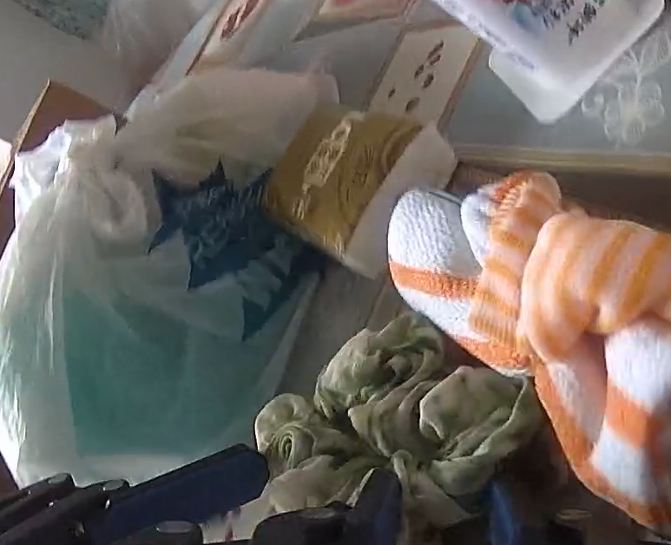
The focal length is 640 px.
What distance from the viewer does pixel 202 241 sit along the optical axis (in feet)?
0.89

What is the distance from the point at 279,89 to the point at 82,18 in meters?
1.96

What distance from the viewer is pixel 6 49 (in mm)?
1749

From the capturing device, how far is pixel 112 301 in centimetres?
25.8

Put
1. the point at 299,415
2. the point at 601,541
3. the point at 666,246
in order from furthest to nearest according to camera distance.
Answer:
the point at 299,415
the point at 666,246
the point at 601,541

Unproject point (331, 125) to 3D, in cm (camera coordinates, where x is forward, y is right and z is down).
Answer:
(25.7, -0.3, -5.9)

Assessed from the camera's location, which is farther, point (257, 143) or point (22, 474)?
point (257, 143)

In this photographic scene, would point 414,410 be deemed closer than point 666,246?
No

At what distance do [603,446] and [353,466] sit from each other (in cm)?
9.3

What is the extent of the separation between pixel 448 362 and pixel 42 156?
0.947ft

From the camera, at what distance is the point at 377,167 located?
0.731 ft

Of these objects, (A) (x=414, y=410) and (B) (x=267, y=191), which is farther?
(B) (x=267, y=191)

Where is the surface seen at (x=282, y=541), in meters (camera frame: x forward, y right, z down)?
(0.083, -0.008, 0.036)

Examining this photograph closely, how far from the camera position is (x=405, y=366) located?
179mm

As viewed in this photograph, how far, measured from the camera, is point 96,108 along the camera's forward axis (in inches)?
20.53

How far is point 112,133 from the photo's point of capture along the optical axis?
33.1 cm

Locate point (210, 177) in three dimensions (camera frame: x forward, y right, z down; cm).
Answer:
(30.1, -5.9, -4.5)

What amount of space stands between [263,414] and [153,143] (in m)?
0.17

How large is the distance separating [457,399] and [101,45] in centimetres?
218.1

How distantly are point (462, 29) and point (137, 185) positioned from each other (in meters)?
0.16

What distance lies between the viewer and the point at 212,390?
251 mm

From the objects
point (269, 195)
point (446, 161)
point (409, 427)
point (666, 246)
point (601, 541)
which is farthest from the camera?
point (269, 195)

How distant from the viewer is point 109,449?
25.1cm
